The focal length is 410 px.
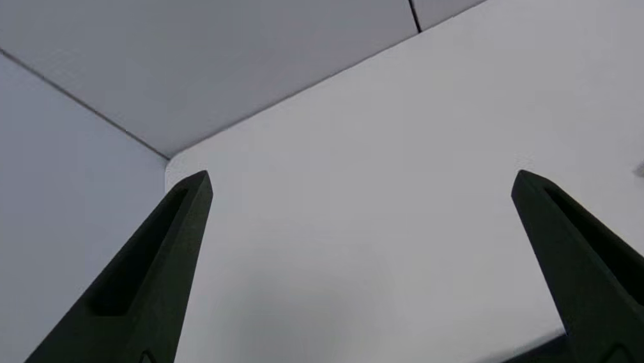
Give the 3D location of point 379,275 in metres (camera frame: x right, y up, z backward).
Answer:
(0.058, -0.095, -0.411)

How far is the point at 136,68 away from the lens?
1.610 feet

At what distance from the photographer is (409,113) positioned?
0.486 metres

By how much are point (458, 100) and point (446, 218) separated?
5.69 inches

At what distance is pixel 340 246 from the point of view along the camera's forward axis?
17.55 inches

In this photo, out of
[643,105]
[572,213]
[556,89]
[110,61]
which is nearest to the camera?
[572,213]

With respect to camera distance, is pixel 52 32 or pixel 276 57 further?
pixel 276 57

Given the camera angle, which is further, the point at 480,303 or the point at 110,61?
the point at 110,61

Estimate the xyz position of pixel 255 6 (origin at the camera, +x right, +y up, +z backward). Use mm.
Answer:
(-72, 191, -462)

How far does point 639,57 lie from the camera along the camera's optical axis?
39.7cm

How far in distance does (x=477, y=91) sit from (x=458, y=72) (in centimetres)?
3.7

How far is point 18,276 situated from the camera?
0.360 metres

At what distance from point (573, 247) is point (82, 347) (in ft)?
0.327

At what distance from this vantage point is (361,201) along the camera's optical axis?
460 mm

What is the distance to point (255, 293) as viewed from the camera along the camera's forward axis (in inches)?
18.31

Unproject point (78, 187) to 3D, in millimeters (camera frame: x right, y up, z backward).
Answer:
(-263, -7, -453)

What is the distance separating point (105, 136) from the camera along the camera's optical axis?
0.517 meters

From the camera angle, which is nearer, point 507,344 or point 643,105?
point 507,344

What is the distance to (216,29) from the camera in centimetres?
47.3

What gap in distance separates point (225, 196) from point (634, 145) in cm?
45.8

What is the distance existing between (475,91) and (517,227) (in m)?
0.168

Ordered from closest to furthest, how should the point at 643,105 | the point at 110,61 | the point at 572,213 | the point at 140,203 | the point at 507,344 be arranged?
1. the point at 572,213
2. the point at 507,344
3. the point at 643,105
4. the point at 110,61
5. the point at 140,203

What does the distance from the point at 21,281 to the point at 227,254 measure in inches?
8.15
